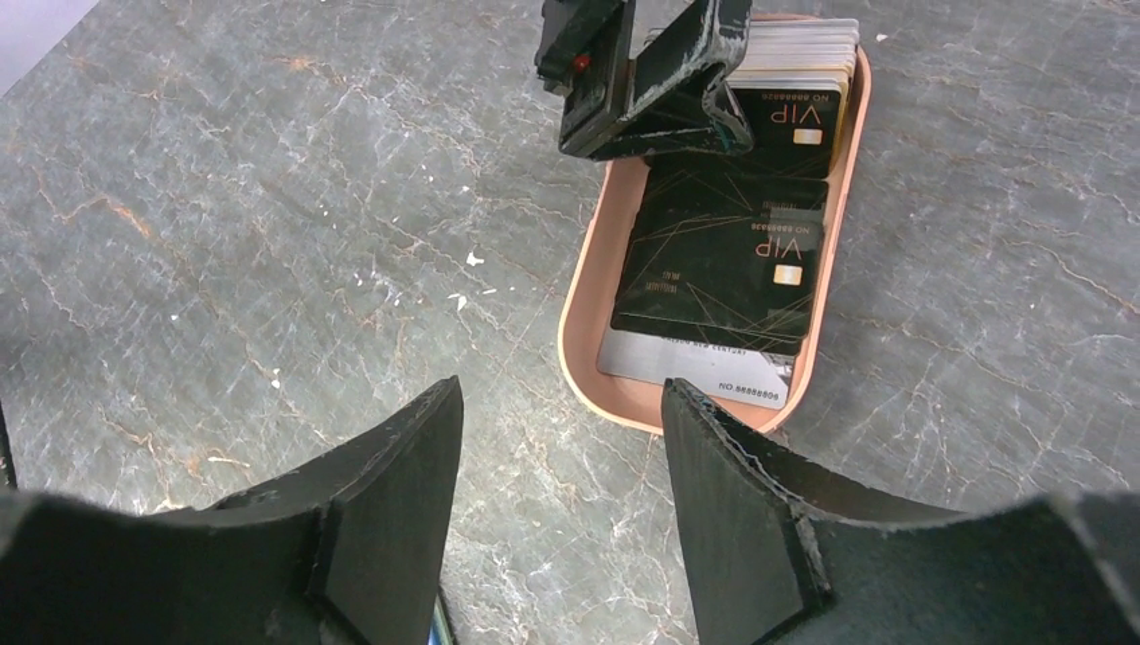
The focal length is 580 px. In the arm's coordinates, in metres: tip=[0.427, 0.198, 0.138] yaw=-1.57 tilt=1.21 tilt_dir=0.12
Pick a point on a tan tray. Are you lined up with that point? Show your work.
Tan tray: pixel (623, 399)
Spot straight below the gripper: (635, 434)
Error right in the image ≈ -0.008 m
Error up in the image ≈ 0.018 m
Image right, in the arm's axes = (cos(yaw), sin(yaw)) = (cos(-1.57), sin(-1.57)) = (0.001, -1.000)
Image up, in the arm's axes = (-sin(yaw), cos(yaw)) = (1.000, 0.001)
Move = error right × image right + error up × image up = -0.008 × (0.001, -1.000) + 0.018 × (1.000, 0.001) = (0.018, 0.008) m
Target = tip + move = (0.427, 0.198) + (0.018, 0.008) = (0.445, 0.206) m
Length of the move = √(0.018² + 0.008²) = 0.01970 m
Lined up (within 0.02 m)? 0.01970 < 0.02, so yes
